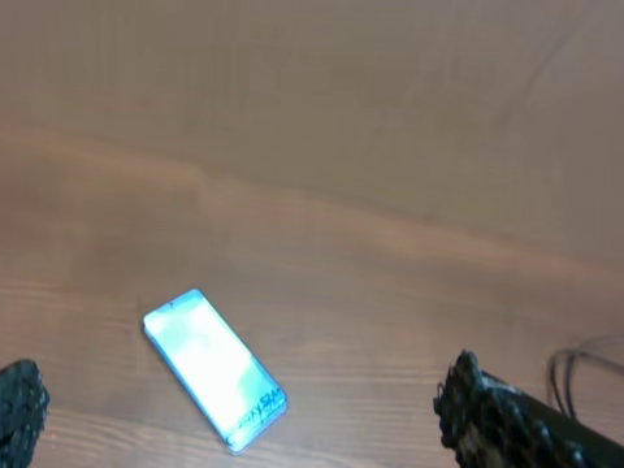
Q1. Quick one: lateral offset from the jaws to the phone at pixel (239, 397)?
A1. About 0.4 inches left, I think.

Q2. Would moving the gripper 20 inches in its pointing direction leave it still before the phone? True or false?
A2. False

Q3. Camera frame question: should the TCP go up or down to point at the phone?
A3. It's down.

